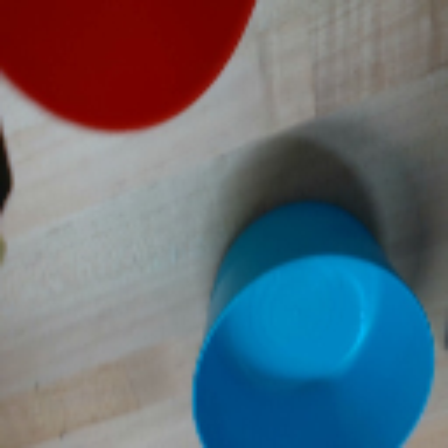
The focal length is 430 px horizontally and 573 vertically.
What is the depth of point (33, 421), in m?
0.25
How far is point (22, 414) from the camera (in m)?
0.24
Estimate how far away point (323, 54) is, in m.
0.17
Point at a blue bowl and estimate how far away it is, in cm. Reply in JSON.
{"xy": [313, 341], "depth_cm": 23.4}
